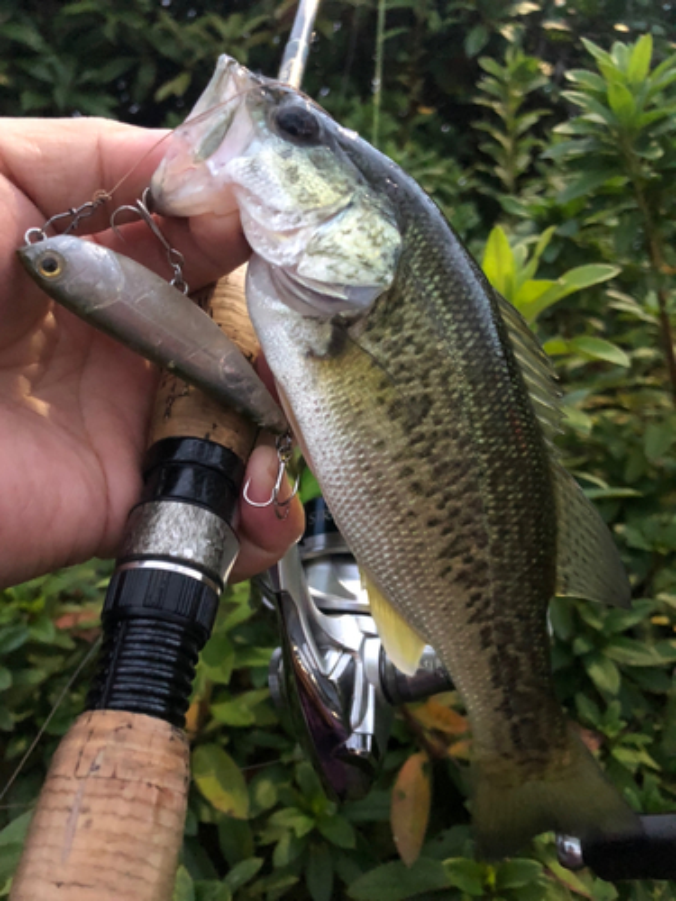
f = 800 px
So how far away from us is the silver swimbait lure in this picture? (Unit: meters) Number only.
0.179

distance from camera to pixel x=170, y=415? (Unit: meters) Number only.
0.196

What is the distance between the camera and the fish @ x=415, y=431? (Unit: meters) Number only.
0.195

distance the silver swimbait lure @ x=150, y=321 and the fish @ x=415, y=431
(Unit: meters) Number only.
0.068

